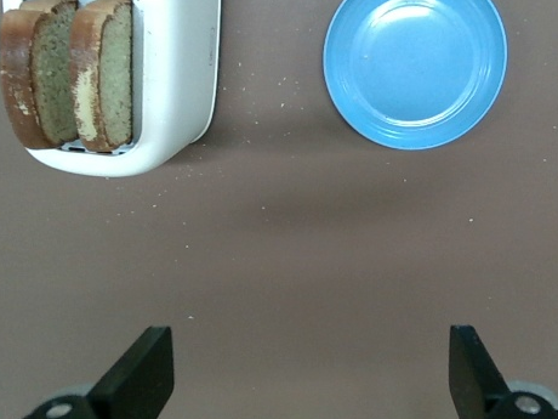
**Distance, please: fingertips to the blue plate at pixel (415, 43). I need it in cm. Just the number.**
41.1

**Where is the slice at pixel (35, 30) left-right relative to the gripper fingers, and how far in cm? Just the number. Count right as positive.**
-18.9

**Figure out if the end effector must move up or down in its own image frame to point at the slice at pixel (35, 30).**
up

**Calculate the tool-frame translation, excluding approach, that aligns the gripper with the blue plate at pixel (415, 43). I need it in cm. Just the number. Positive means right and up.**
9.0, 15.8

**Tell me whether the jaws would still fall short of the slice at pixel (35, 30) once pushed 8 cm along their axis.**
Yes

